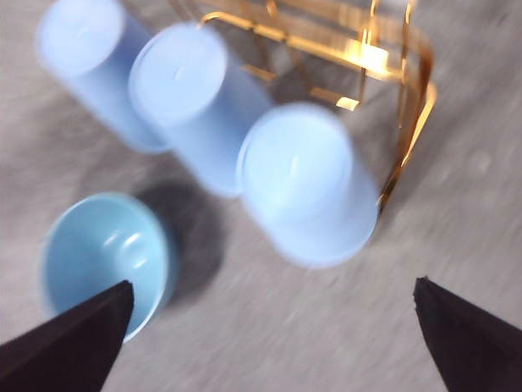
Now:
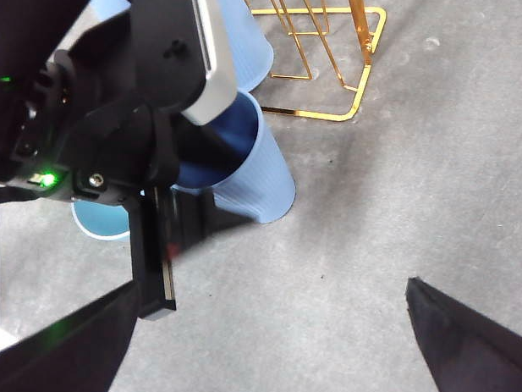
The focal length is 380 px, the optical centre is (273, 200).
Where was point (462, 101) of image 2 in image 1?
[495, 254]
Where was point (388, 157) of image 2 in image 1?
[399, 297]
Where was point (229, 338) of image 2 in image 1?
out of view
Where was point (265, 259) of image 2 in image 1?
[251, 370]
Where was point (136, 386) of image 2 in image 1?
out of view
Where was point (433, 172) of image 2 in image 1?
hidden
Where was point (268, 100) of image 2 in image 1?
hidden
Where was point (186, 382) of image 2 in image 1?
out of view
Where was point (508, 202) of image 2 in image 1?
hidden
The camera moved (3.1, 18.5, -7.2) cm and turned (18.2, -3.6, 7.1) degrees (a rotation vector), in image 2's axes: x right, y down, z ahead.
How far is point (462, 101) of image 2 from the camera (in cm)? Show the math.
Same point in image 1: (495, 254)
Lens distortion: small
Without the rotation = (495, 254) rotated by (-18.2, 3.6, -7.1) degrees = (565, 358)
Disparity in y = 358 - 101 = 257 px
Pixels from centre = 358 - 200 = 158 px
Depth = (focal length * move down - pixels from centre * move ahead) / disparity = (380 * 18.5 - 158 * (-7.2)) / 257 = (7030 - (-1137.6)) / 257 = 8167.6 / 257 = 31.8 cm
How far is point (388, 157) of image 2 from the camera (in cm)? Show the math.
Same point in image 1: (399, 297)
Lens distortion: small
Without the rotation = (399, 297) rotated by (-18.2, 3.6, -7.1) degrees = (468, 425)
Disparity in y = 425 - 157 = 268 px
Pixels from centre = 425 - 200 = 225 px
Depth = (focal length * move down - pixels from centre * move ahead) / disparity = (380 * 18.5 - 225 * (-7.2)) / 268 = (7030 - (-1620)) / 268 = 8650 / 268 = 32.3 cm
